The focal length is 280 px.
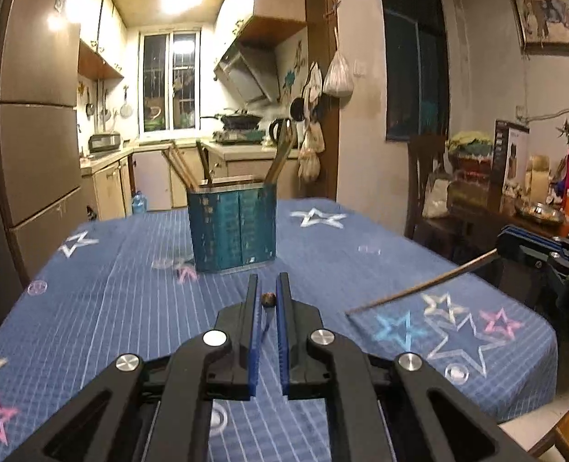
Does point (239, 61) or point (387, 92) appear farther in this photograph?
point (239, 61)

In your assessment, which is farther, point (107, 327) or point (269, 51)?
point (269, 51)

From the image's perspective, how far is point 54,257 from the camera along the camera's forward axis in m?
0.456

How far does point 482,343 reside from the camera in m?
0.266

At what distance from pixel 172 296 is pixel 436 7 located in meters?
2.684

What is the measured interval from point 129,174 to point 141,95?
1157mm

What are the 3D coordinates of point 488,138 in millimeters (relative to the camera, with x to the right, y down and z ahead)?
(1536, -658, 1607)

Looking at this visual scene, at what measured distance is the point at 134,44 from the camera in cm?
247.2

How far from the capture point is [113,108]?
2635 millimetres

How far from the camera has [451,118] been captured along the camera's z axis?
1906 mm

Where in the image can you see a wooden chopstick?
[268,299]

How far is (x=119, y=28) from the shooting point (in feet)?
6.410

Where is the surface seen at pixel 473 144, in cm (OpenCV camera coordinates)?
(138.9, -60.4, 164.2)

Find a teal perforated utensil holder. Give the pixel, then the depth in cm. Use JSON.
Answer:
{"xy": [232, 230], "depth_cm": 43.4}

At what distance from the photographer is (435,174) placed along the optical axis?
1.690m

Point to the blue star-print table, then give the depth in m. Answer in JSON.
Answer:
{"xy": [107, 317], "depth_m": 0.316}

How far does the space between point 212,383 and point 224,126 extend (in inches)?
101.88

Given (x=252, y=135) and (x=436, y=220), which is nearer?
(x=436, y=220)

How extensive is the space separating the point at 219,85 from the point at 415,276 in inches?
132.66

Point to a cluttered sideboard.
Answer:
[543, 207]

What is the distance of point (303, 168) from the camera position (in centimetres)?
158.7
